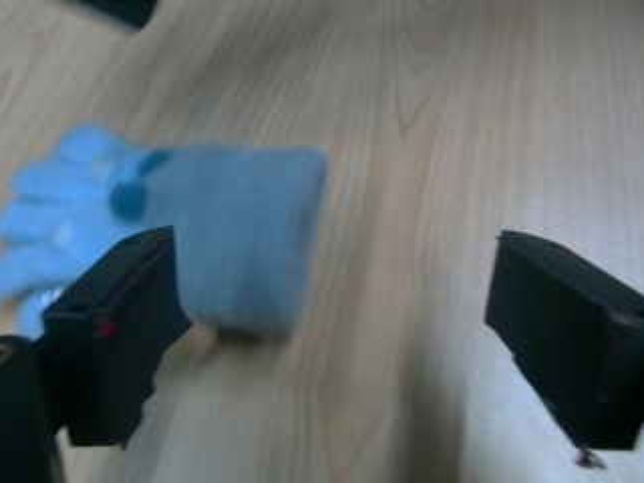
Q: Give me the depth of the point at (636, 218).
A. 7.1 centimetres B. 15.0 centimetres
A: B
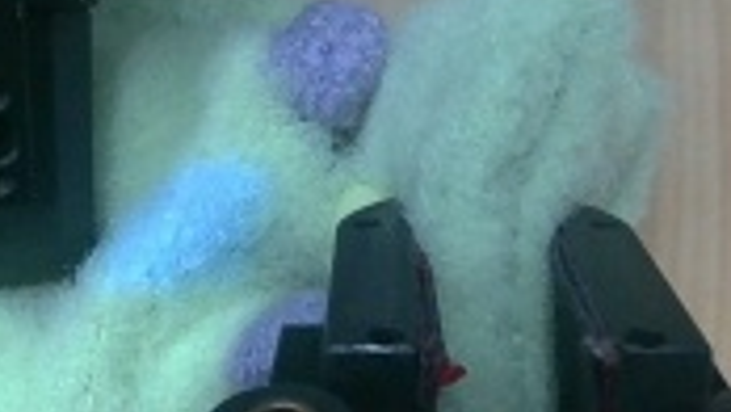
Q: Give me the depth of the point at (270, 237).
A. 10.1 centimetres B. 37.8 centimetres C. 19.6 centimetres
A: A
